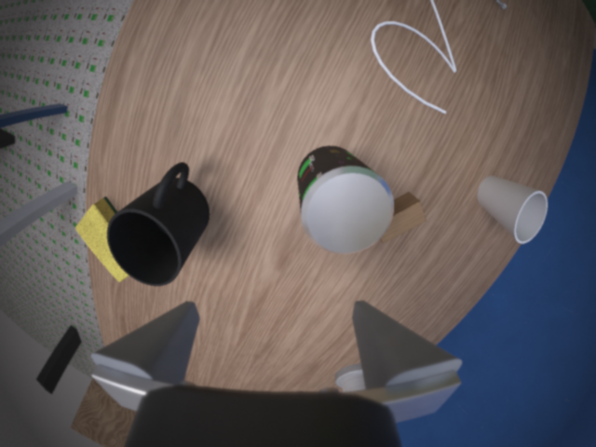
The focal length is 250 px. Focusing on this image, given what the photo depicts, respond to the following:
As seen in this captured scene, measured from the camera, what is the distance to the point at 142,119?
23.8cm

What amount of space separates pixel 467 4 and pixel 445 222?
1.036 ft

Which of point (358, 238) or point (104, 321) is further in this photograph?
point (104, 321)

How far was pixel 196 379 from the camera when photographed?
1.599ft

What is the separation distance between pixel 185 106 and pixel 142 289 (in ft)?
0.996

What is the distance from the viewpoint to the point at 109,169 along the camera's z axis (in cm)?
26.2

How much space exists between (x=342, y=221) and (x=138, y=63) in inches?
11.50

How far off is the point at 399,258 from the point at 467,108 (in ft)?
0.758

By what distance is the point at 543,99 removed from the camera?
0.220 m

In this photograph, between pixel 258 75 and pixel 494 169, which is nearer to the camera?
pixel 258 75

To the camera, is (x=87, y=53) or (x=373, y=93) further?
(x=87, y=53)

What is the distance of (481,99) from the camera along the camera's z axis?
234 millimetres

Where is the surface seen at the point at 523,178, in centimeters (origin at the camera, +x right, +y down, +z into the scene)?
(37.3, -7.5, 28.2)

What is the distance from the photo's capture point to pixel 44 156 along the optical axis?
3.440ft

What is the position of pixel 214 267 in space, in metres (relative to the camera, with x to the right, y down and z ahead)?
(-0.118, 0.063, 0.334)

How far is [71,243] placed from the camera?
1364mm

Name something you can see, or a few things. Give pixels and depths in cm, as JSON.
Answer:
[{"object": "cup", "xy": [510, 204], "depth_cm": 22.0}, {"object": "sponge", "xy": [97, 235], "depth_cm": 26.9}, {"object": "mug", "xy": [149, 239], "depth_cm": 27.1}, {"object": "block", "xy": [404, 216], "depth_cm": 26.9}, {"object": "can", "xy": [342, 201], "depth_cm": 17.7}]

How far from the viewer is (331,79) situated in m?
0.232
